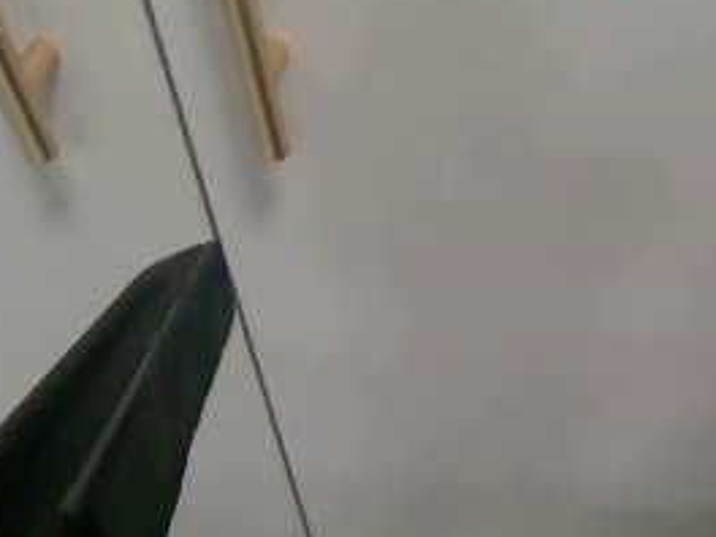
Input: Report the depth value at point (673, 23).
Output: 27.7 cm
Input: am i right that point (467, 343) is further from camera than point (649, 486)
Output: nope
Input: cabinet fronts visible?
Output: yep
